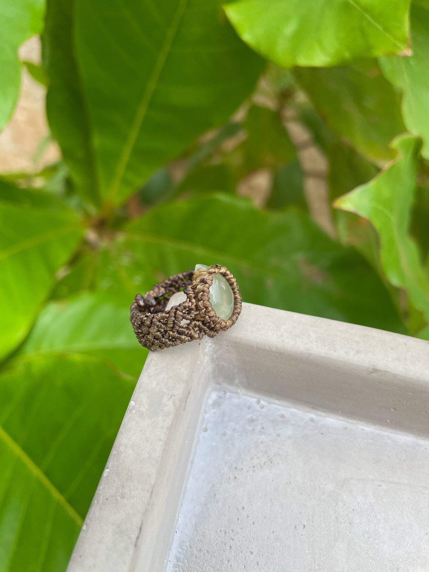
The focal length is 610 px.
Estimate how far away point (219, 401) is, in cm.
14.1
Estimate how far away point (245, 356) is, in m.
0.136
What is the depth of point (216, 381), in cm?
14.3
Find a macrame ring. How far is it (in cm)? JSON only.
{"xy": [185, 312], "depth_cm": 13.0}
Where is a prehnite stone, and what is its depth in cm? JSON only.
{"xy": [220, 295], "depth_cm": 13.6}
